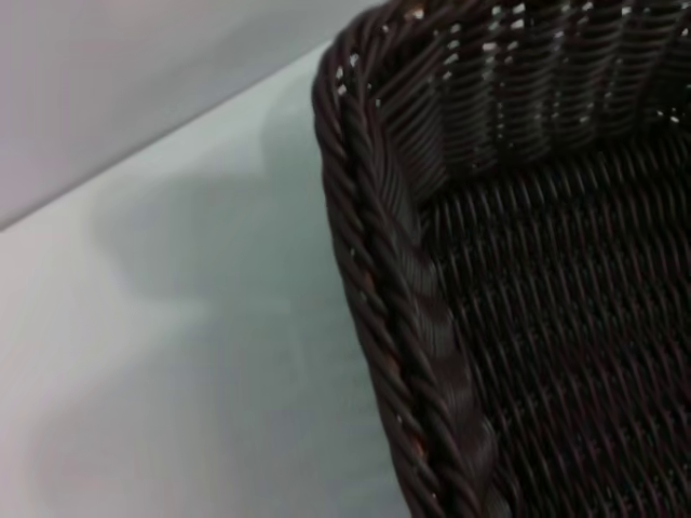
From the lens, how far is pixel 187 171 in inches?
13.06

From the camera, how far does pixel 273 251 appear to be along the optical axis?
32.2 cm

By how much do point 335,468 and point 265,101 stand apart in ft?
0.612

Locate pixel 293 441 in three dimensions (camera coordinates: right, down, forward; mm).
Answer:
(-21, 84, 305)

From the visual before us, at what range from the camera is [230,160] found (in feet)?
1.088

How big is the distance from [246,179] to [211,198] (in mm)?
20

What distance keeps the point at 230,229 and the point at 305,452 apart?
11.2 cm

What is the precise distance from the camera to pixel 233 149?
1.094 feet

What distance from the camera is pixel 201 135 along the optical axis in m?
0.338

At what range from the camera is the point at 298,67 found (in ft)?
1.153

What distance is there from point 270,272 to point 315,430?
7.8 cm

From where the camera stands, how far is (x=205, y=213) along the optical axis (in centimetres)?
32.5

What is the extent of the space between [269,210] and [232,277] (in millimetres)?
38

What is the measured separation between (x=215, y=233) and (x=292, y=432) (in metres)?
0.102

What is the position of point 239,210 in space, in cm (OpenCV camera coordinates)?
(-4.9, -2.5, 32.5)

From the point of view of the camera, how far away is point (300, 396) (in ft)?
1.022

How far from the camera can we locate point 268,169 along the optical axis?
0.331 metres

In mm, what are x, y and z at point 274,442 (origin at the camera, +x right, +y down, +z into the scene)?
(-29, 84, 305)
